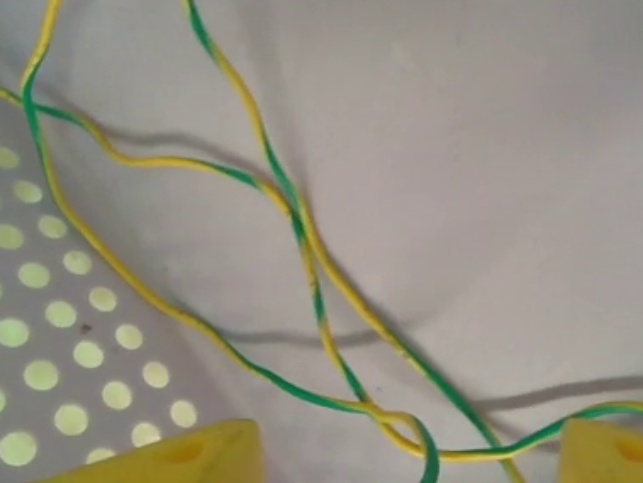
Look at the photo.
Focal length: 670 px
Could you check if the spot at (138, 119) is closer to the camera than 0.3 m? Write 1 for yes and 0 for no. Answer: 1
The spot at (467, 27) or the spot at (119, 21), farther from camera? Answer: The spot at (119, 21).
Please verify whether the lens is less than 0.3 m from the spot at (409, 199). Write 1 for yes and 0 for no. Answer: 1
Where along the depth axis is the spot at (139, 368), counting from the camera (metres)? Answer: About 0.21 m.
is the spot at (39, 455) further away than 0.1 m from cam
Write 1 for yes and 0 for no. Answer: 1
